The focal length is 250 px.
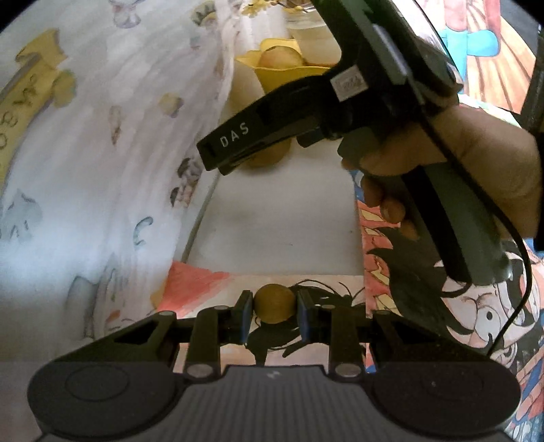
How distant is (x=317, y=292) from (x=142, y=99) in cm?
16.4

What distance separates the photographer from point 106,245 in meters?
0.084

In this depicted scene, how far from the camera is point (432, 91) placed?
0.077 meters

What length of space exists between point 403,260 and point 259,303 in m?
0.116

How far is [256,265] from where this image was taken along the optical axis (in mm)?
194

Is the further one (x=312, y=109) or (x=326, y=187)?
(x=326, y=187)

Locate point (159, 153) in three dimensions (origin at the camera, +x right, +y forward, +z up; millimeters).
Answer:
(-66, 130, 47)

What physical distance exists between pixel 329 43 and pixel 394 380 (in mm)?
266

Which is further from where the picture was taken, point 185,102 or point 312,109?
point 185,102

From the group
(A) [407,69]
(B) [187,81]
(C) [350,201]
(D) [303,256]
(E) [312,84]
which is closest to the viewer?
(A) [407,69]

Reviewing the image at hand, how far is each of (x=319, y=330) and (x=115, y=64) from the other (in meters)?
0.147

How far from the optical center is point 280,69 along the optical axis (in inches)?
7.83

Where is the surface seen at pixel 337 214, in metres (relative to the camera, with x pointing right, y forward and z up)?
(0.054, 0.211, 0.019)

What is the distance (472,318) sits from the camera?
13.8 centimetres

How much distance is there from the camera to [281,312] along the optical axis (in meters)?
0.140

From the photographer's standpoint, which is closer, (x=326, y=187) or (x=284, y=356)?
(x=284, y=356)

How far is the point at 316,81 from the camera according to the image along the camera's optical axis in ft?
0.312

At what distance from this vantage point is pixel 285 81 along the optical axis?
0.214 m

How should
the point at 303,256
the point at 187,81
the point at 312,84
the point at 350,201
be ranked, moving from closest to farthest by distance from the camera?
the point at 312,84 → the point at 187,81 → the point at 303,256 → the point at 350,201

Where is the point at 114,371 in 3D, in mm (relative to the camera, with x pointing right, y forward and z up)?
(-43, 50, -36)

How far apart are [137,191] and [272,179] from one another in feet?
0.509

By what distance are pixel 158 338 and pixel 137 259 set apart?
55 millimetres

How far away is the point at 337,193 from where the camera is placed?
0.225 metres
